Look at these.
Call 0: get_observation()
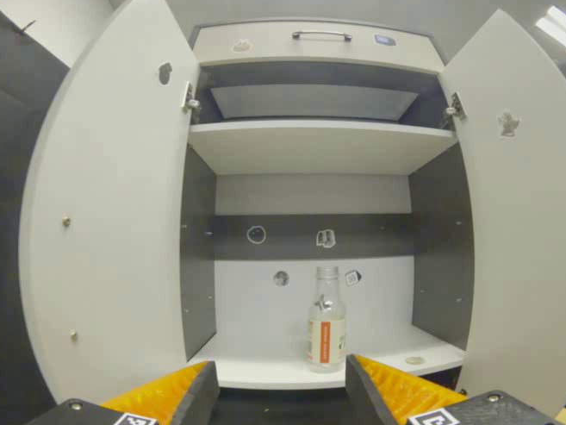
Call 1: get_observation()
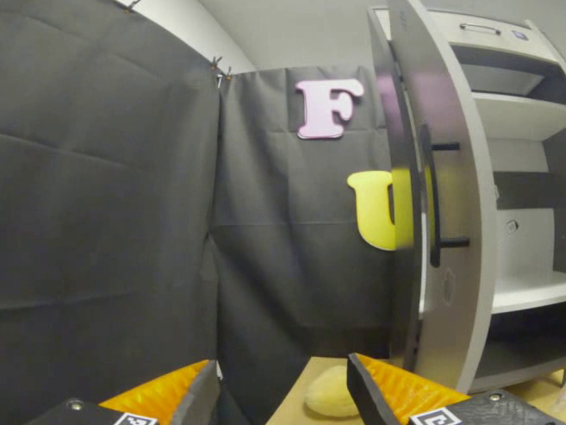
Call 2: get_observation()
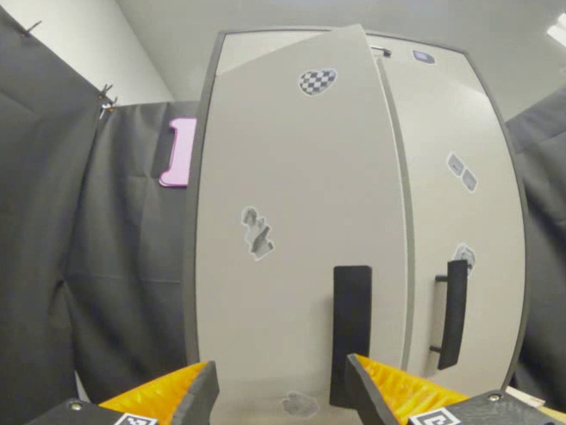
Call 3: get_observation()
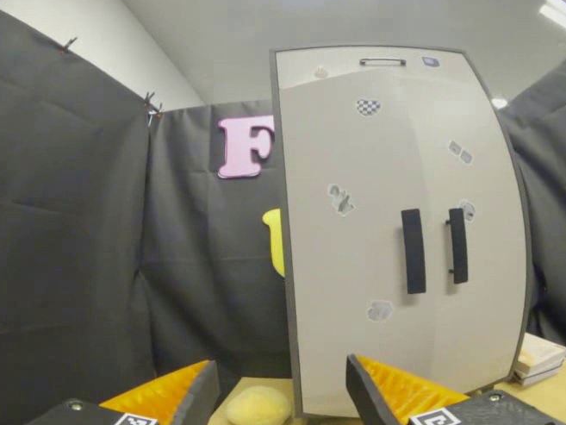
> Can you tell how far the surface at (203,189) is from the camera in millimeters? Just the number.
1204
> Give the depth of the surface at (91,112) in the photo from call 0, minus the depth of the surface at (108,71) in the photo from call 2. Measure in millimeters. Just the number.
-1387
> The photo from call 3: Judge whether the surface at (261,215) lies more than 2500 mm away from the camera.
No.
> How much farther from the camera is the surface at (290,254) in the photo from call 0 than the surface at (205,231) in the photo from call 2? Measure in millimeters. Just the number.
293
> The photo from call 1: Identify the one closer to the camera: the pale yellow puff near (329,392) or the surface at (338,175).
pale yellow puff near (329,392)
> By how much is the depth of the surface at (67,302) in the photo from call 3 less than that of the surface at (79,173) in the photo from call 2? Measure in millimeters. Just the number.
274
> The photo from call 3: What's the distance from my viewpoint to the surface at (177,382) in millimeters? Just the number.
108
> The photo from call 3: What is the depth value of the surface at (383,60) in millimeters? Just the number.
617
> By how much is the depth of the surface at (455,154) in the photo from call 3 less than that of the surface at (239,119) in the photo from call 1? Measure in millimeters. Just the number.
679
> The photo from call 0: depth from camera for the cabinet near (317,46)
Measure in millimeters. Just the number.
488
